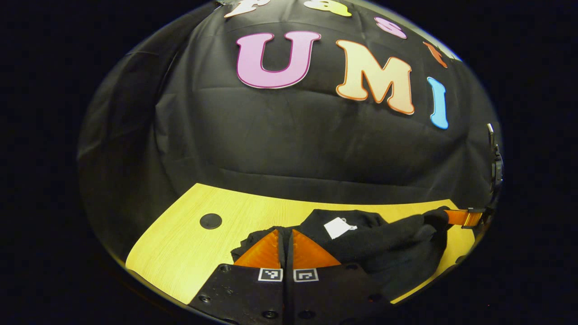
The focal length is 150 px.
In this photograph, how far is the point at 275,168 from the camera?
49.4 centimetres

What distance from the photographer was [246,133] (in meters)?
0.455

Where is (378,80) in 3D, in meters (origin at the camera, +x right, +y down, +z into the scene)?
(0.297, -0.316, 0.326)

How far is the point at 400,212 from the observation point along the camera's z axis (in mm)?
319

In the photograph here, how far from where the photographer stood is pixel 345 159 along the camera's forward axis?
1.473 ft

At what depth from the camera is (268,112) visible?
41.7 centimetres

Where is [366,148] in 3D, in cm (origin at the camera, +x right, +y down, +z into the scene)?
(26.4, -6.0, 43.2)

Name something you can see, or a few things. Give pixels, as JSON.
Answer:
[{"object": "yellow table", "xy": [180, 244]}, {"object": "white tag", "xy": [337, 227]}, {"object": "black garment", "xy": [384, 245]}]

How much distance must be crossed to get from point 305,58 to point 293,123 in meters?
0.253

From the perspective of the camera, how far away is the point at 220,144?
47.9cm

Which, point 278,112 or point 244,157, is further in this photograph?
point 244,157

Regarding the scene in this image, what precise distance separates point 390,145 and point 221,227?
0.581m

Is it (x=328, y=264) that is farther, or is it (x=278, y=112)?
(x=278, y=112)

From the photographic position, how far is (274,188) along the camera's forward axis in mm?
531

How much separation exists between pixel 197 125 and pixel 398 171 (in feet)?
2.759

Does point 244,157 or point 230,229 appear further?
point 244,157

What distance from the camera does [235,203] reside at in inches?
12.04

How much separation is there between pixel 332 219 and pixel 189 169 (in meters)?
0.615
